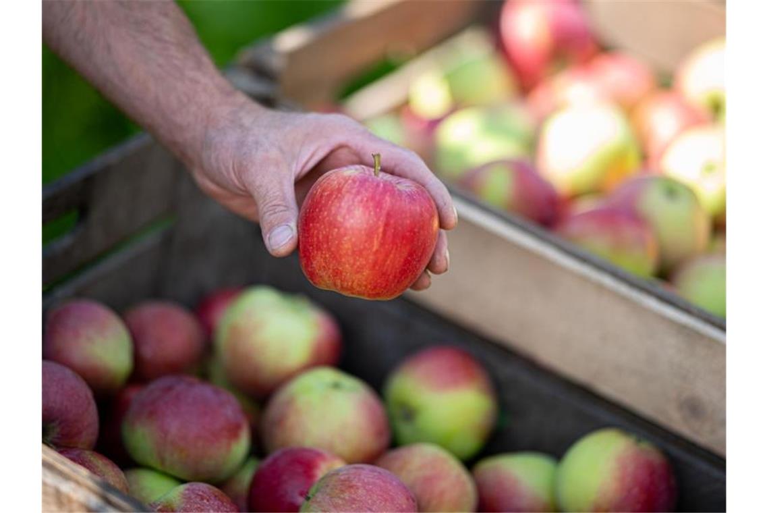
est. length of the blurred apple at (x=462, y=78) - 73 millimeters
